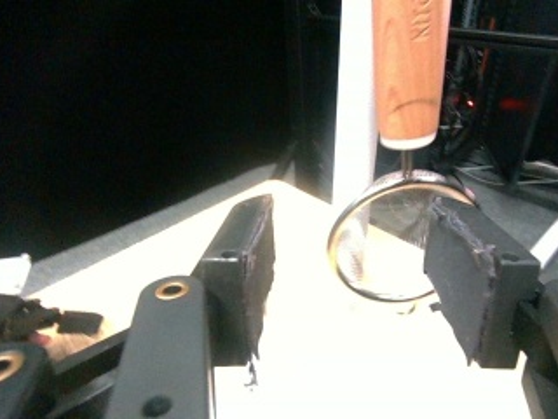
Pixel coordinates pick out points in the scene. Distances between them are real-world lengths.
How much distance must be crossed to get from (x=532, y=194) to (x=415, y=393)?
1.659 metres

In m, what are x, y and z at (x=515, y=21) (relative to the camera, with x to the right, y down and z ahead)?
(1.021, -0.812, 1.540)

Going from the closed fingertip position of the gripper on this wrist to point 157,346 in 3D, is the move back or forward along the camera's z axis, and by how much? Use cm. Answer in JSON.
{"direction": "back", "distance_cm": 5.5}

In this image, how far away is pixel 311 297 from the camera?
469 millimetres

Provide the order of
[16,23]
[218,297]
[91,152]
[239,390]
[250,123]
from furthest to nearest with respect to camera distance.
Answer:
[250,123] > [91,152] > [16,23] > [239,390] > [218,297]

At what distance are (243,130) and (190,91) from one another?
0.262 meters

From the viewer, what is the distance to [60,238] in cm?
115.7

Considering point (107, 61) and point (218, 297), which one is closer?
point (218, 297)

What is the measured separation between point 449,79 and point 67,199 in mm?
1656

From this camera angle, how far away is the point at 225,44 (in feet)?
4.156

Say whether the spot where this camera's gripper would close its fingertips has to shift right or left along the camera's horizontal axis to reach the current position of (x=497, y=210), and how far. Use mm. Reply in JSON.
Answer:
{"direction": "right", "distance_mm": 933}

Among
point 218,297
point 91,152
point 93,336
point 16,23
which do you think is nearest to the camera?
point 218,297

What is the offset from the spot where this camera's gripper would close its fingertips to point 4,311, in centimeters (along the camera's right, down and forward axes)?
(-24.9, 7.9, 22.8)

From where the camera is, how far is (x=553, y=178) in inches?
66.60

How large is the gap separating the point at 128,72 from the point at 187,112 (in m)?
0.222

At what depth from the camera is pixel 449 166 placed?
1830 millimetres

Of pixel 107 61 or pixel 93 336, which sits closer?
pixel 93 336

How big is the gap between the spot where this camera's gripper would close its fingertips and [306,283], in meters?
0.388

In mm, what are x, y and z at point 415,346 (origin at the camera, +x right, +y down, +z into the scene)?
(147, 147, 395)

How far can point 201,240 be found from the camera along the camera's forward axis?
23.09 inches

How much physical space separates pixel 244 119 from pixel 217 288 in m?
1.412

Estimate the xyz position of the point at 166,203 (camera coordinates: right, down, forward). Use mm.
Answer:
(-386, -21, 1356)

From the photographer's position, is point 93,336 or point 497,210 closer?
point 93,336

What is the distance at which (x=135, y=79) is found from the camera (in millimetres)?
1122

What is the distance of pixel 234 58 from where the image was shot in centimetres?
130.9

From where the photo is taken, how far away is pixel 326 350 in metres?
0.404

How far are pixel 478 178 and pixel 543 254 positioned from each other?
23.80 inches
